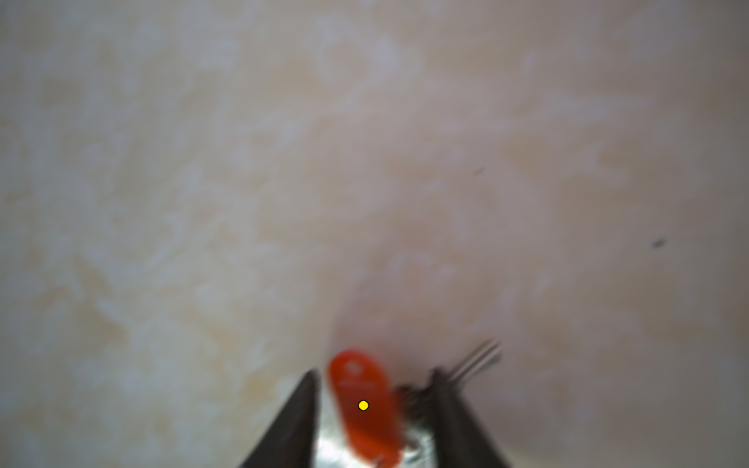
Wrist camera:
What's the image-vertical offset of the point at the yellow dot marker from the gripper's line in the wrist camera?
Down by 0.7 cm
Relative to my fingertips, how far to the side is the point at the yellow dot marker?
Left by 0.2 cm
